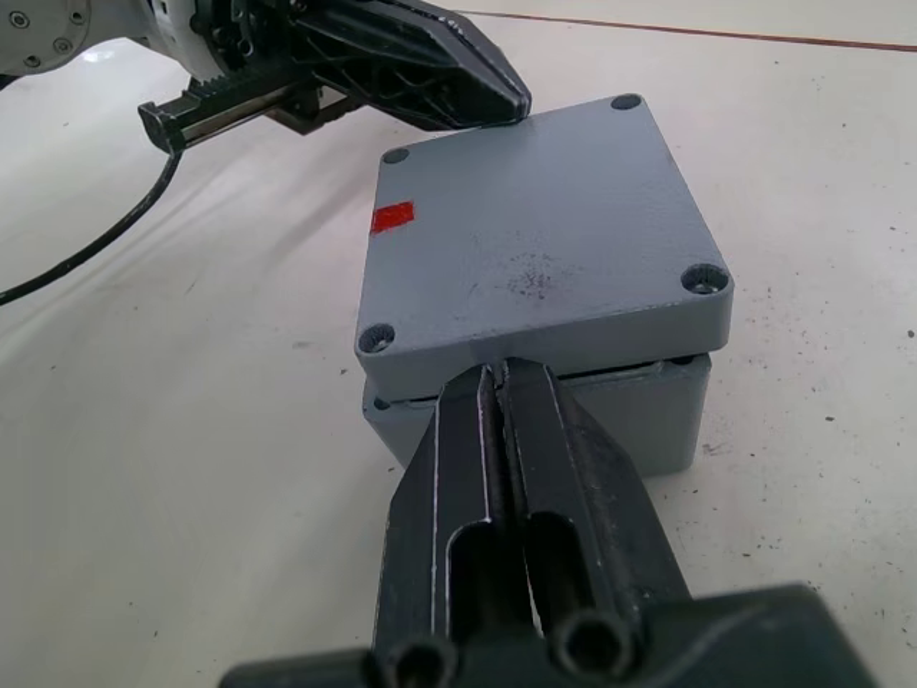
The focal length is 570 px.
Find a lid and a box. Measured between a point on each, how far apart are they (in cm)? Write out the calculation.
Lid: at (539, 237), depth ~ 11.2 cm
Box: at (631, 417), depth ~ 10.9 cm
Gap across the image ~ 3.9 cm
Depth gap = 11.2 - 10.9 = 0.3 cm
Distance = sqrt(gap across the image**2 + depth gap**2) = sqrt(3.9**2 + 0.3**2) = 3.9 cm
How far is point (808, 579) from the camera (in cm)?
10.9
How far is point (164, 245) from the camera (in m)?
0.220
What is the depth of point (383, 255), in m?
0.118
